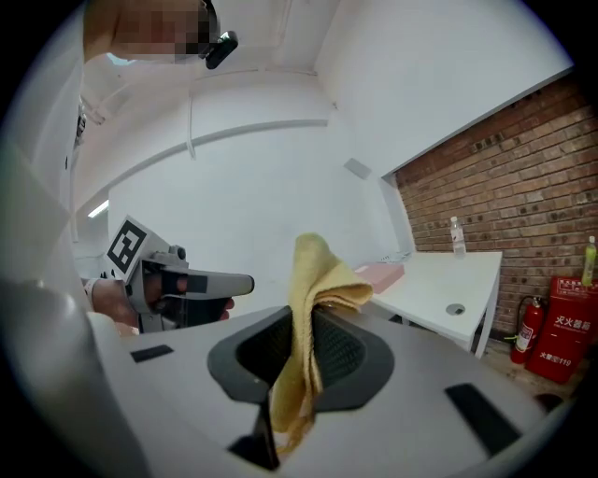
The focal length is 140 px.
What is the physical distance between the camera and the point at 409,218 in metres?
1.07

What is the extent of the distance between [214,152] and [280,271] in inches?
42.69

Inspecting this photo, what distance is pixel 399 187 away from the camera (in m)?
1.07

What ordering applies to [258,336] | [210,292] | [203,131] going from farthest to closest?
[203,131], [210,292], [258,336]

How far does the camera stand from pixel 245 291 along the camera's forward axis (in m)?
0.17

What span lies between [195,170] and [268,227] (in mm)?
756

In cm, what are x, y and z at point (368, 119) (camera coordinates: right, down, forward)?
(56.3, -99.3, 92.0)

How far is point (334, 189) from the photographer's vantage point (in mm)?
1132

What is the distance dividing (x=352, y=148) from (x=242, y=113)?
1006mm

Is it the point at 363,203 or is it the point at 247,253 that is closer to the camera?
the point at 247,253

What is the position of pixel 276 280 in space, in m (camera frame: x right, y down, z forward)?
(-0.180, 0.303, 0.966)

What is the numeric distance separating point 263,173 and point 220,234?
0.56 m

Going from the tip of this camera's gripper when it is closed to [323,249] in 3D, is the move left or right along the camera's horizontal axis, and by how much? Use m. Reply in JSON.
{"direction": "right", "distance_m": 0.026}

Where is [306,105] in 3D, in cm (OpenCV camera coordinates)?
(5.2, -129.5, 109.0)

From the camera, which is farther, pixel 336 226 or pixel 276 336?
pixel 336 226

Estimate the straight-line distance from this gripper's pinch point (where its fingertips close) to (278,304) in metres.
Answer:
0.96

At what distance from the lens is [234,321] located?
0.230 ft

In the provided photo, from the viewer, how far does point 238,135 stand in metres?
0.99

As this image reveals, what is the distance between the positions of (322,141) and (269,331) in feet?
4.79

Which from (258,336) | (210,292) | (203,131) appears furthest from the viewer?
(203,131)

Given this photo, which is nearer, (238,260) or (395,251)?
(238,260)

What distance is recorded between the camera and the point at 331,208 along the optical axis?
1.11 m

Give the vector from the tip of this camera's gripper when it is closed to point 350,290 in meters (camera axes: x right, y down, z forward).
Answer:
(0.048, -0.008, 0.005)

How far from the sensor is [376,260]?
1156mm

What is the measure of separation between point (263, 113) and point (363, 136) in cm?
91.7

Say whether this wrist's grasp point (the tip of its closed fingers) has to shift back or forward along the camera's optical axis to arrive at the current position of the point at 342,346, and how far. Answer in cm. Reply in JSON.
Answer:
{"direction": "back", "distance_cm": 3.9}

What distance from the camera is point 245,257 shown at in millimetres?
935
